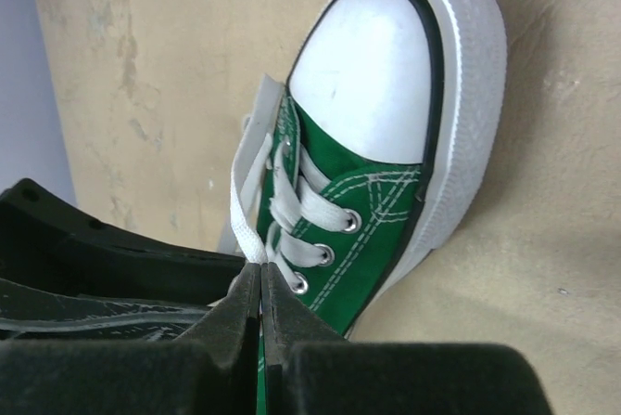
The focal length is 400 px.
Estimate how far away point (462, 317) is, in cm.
16.9
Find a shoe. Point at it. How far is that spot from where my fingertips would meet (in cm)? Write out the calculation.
Where the fingertips would meet: at (260, 270), depth ≈ 15.0 cm
Shoe: at (368, 136), depth ≈ 13.1 cm
Forward = object depth - fingertip depth = 13.1 - 15.0 = -1.9 cm
Right of the fingertips ≈ 3.5 cm
Down from the fingertips ≈ -4.5 cm
Distance = √(forward² + right² + down²) = √((-1.9)² + 3.5² + (-4.5)²) = 6.0 cm
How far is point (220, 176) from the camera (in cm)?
28.8
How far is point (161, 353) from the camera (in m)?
0.034
